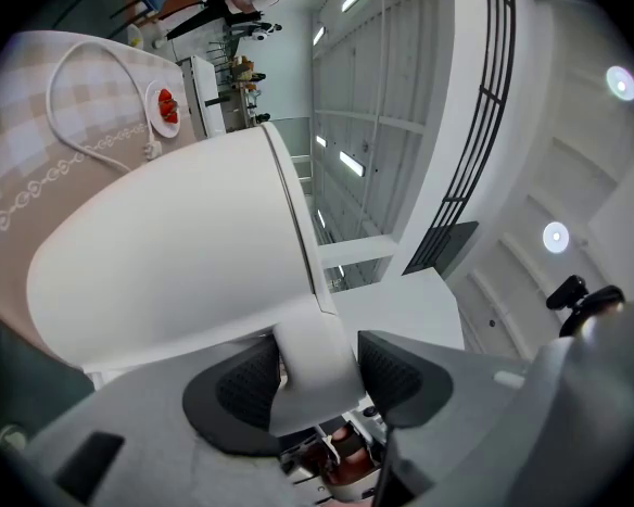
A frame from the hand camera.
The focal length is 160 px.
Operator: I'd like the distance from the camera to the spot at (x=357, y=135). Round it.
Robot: 3.03 meters.
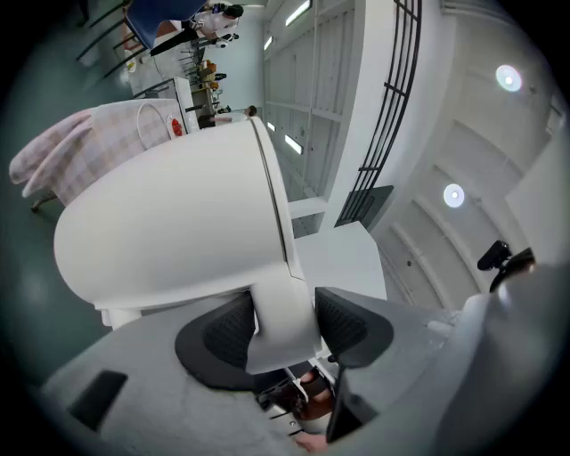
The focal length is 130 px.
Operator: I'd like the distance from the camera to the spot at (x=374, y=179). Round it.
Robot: 2.73 meters.
